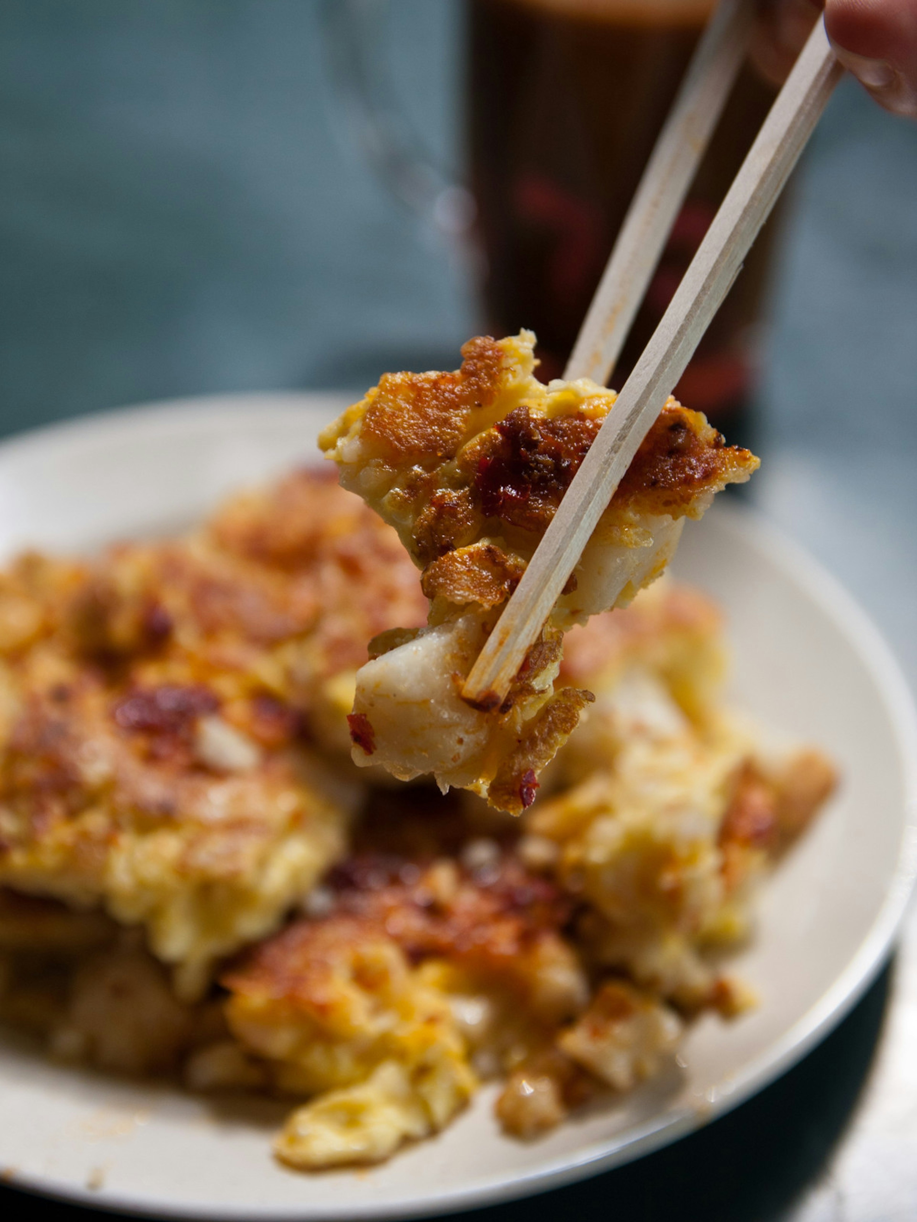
**Question:** Work out which of the spot at <898, 856> and the wooden chopstick at <658, 366> is closer to the camera. Tell me briefly.
**Answer:** Pretty sure it's the wooden chopstick at <658, 366>.

**Question:** Determine the distance from the spot at <719, 954> to the food held by chopsticks at <486, 540>. Tell me briefly.
**Answer:** Roughly 15.2cm.

**Question:** need distance the spot at <898, 856> to the wooden chopstick at <658, 366>
Tell me briefly.
**Answer:** Straight line: 16.8cm.

**Question:** What's the camera depth reading for the food held by chopsticks at <486, 540>? Tell me briefly.
**Answer:** About 26.7cm.

**Question:** In this picture, how far from the camera is the spot at <472, 906>? Tell me briefly.
**Answer:** That's 38.7cm.

**Question:** Give the depth of the spot at <719, 954> relative to the camera. Tell me briefly.
**Answer:** I'd say 38.6cm.

**Question:** What's the distance between the spot at <472, 906> and the spot at <171, 824>? Tell me briefly.
**Answer:** Best guess: 6.5cm.

**Question:** depth from camera for the spot at <171, 824>
Tell me briefly.
**Answer:** Close to 36.9cm.

